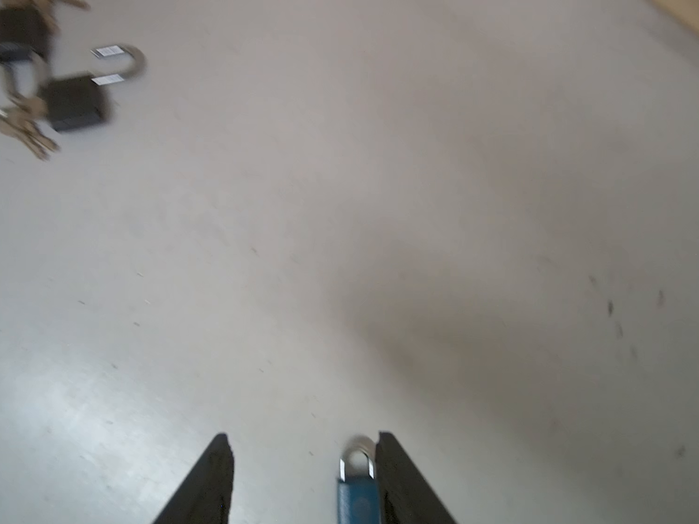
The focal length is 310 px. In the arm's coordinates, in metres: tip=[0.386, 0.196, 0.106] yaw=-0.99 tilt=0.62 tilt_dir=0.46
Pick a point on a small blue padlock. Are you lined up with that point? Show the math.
Small blue padlock: pixel (356, 485)
Spot straight below the gripper: (287, 386)
Gap right in the picture ≈ 0.039 m
Gap up in the picture ≈ -0.050 m
Picture right, in the arm's axes = (cos(yaw), sin(yaw)) = (cos(-0.99), sin(-0.99)) = (0.549, -0.836)
Picture up, in the arm's axes = (-sin(yaw), cos(yaw)) = (0.836, 0.549)
Move = gap right × picture right + gap up × picture up = 0.039 × (0.549, -0.836) + (-0.050) × (0.836, 0.549) = (-0.020, -0.060) m
Goal = tip + move = (0.386, 0.196) + (-0.020, -0.060) = (0.366, 0.136) m
Distance to move = √((-0.020)² + (-0.060)²) = 0.063 m
Lined up (within 0.02 m)? 0.063 ≥ 0.02, so no
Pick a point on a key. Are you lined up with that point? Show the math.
Key: pixel (14, 123)
Spot straight below the gripper: (287, 386)
Gap right in the picture ≈ -0.176 m
Gap up in the picture ≈ 0.156 m
Picture right, in the arm's axes = (cos(yaw), sin(yaw)) = (cos(-0.99), sin(-0.99)) = (0.549, -0.836)
Picture up, in the arm's axes = (-sin(yaw), cos(yaw)) = (0.836, 0.549)
Move = gap right × picture right + gap up × picture up = -0.176 × (0.549, -0.836) + 0.156 × (0.836, 0.549) = (0.034, 0.233) m
Goal = tip + move = (0.386, 0.196) + (0.034, 0.233) = (0.420, 0.429) m
Distance to move = √(0.034² + 0.233²) = 0.235 m
Lined up (within 0.02 m)? 0.235 ≥ 0.02, so no
